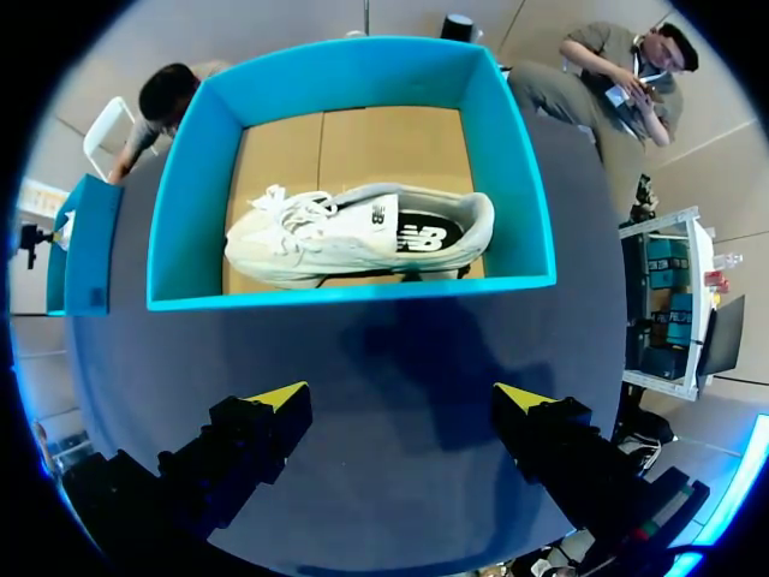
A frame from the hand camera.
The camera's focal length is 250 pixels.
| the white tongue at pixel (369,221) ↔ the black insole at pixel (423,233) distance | 7.7 cm |
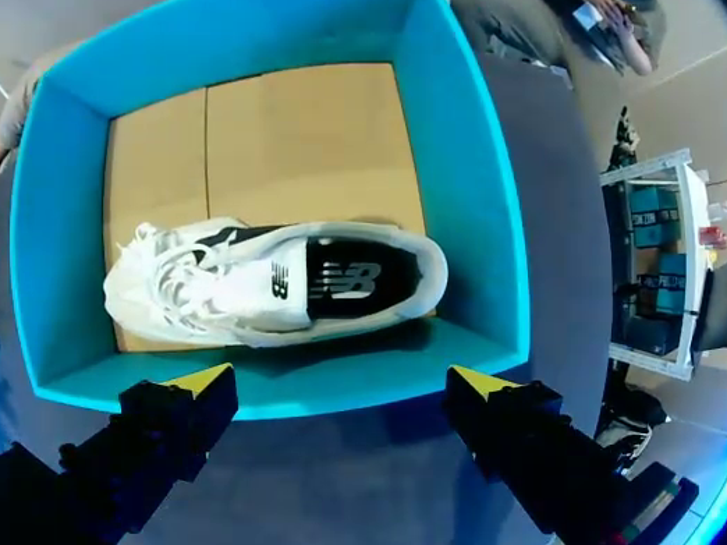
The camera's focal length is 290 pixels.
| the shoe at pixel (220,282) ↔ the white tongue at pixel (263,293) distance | 3.3 cm |
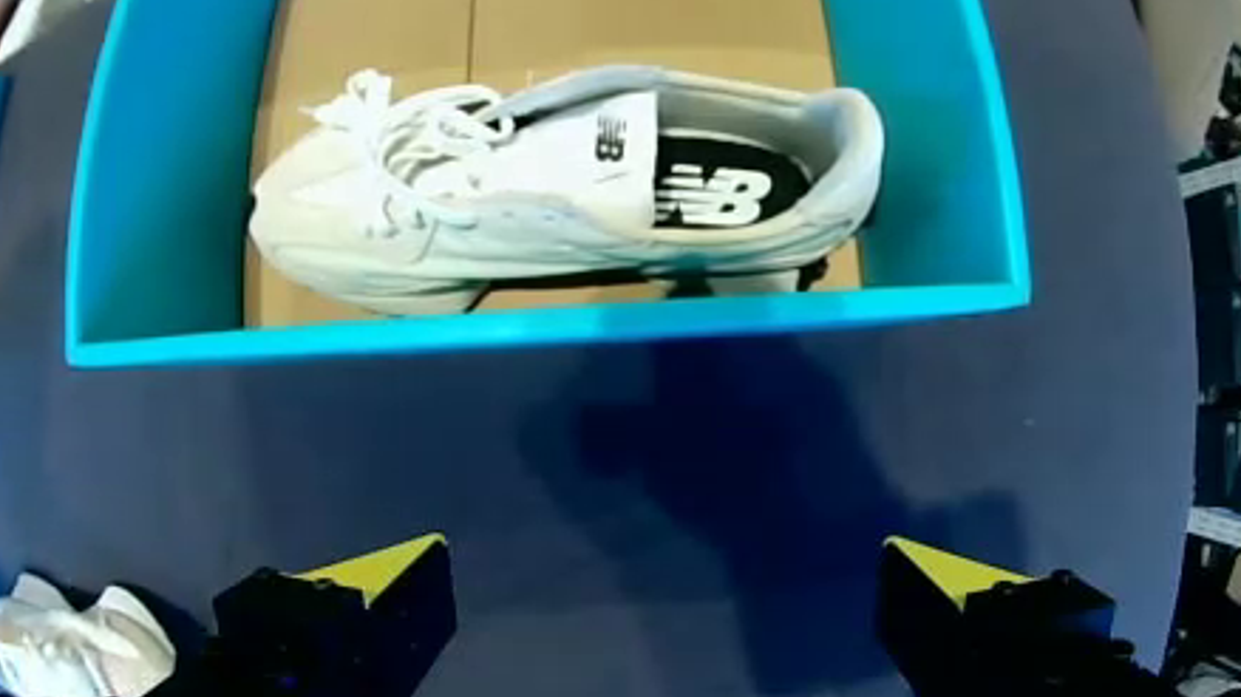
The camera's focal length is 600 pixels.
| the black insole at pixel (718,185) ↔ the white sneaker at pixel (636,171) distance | 7.2 cm |
